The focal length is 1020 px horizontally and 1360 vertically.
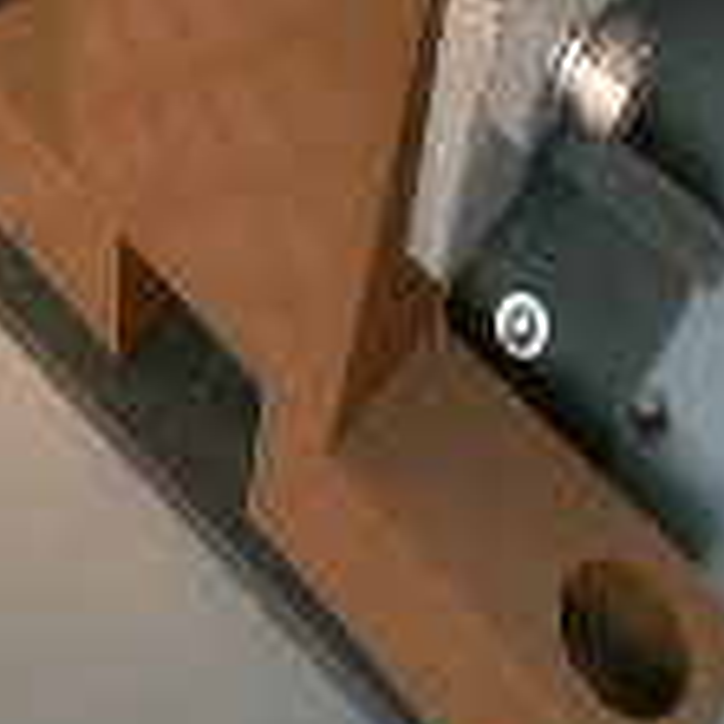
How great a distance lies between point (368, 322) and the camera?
0.144m

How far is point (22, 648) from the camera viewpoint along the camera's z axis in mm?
254

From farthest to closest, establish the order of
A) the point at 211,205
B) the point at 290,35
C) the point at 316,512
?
the point at 316,512 > the point at 211,205 > the point at 290,35

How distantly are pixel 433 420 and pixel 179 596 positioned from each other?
0.095 m

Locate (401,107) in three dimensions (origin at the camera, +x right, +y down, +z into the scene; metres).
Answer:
(0.004, -0.022, 0.115)

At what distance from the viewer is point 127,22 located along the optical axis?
142 millimetres

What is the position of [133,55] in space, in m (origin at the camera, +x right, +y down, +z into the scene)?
(-0.033, -0.034, 0.144)

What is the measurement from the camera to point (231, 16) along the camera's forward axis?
127 millimetres

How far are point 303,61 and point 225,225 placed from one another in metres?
0.032

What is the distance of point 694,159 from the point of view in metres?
0.195

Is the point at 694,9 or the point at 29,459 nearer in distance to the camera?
the point at 694,9

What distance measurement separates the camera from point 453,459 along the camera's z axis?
0.543ft

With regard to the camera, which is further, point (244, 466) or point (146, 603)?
point (146, 603)

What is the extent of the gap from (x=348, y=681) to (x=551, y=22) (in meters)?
0.110

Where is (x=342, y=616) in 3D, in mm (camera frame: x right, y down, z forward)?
(-4, 32, 179)

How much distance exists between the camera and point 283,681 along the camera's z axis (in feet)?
0.763

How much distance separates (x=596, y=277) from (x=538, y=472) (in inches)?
1.61

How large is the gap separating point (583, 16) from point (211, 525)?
0.113 metres

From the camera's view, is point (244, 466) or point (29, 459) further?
point (29, 459)

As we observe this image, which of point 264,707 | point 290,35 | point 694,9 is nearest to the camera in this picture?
point 290,35

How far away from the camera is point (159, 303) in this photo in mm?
201

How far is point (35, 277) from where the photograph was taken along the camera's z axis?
0.671 feet

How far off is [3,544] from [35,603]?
14mm
